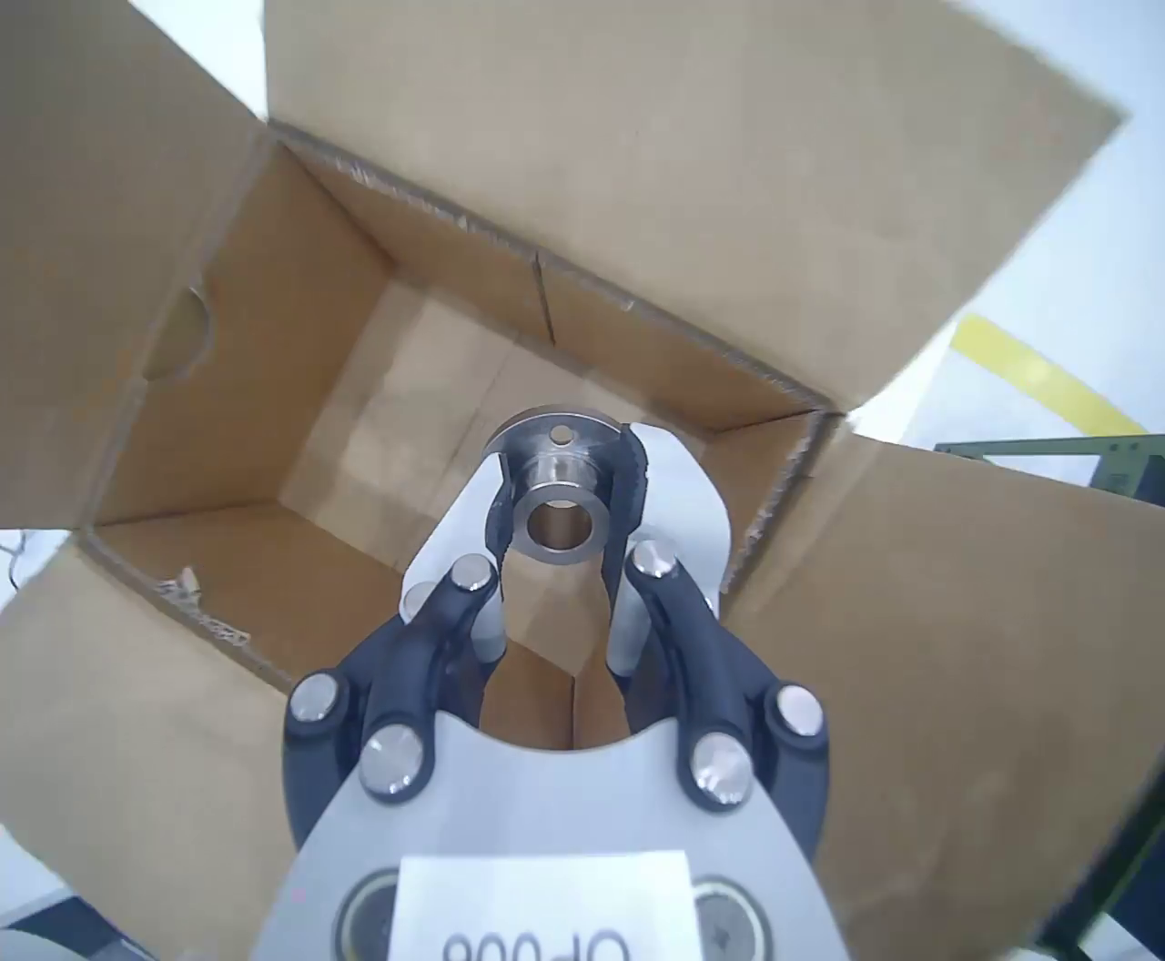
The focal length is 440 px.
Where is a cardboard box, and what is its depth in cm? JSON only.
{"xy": [268, 345], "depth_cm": 27.8}
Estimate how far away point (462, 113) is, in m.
0.168
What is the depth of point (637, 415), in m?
0.341
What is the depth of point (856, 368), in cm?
16.8
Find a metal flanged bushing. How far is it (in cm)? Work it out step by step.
Location: (552, 449)
Edge pixels: (538, 559), (556, 408)
Size in the image = sqrt((556 - 538)**2 + (559 - 408)**2) = 152 px
Real size ~ 5.0 cm
Distance = focal length * real size / size in the image = 440 * 5.0 / 152 = 14.5 cm
